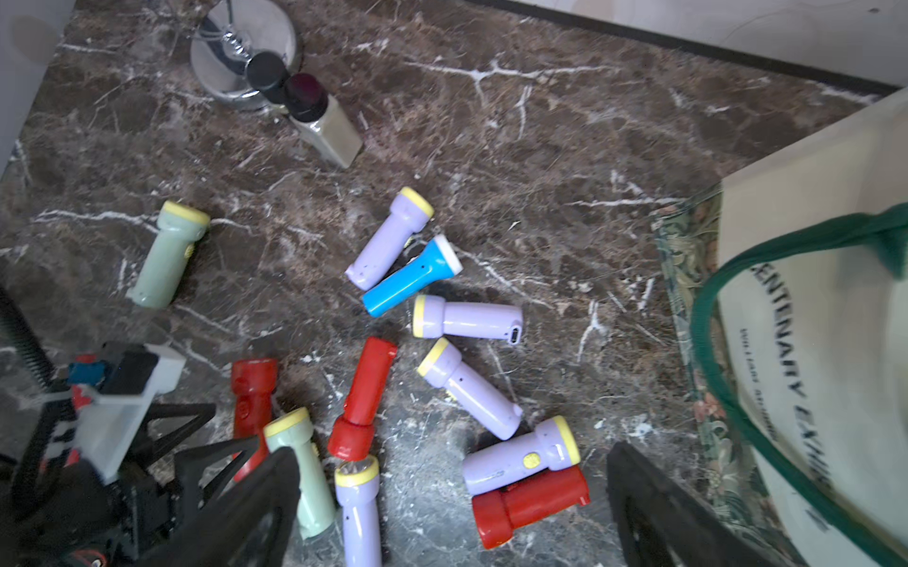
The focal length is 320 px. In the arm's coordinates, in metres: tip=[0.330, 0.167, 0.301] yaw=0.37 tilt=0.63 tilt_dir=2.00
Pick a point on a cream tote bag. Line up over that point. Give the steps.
Cream tote bag: pixel (810, 318)
Spot straight below the gripper: (463, 373)
Offset right in the picture ≈ 0.214 m
Offset up in the picture ≈ 0.046 m
Picture right, in the arm's axes = (cos(yaw), sin(yaw)) = (cos(0.37), sin(0.37)) = (0.932, 0.362)
Picture up, in the arm's axes = (-sin(yaw), cos(yaw)) = (-0.362, 0.932)
Move = offset right * picture right + offset up * picture up = 0.214 * (0.932, 0.362) + 0.046 * (-0.362, 0.932) = (0.183, 0.120) m
Goal = tip + move = (0.330, 0.167) + (0.183, 0.120) = (0.513, 0.287) m
Length of the move = sqrt(0.183^2 + 0.120^2) = 0.219 m
Lined up before moving (within 0.02 m)? 0.219 >= 0.02, so no
